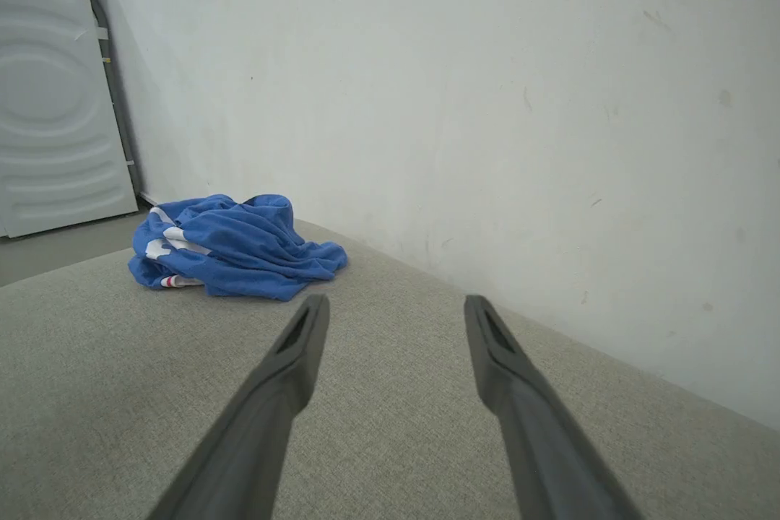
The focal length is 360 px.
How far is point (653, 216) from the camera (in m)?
0.396
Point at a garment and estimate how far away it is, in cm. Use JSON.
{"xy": [215, 243], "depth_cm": 35.6}
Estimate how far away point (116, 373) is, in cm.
27.3
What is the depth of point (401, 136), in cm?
59.0
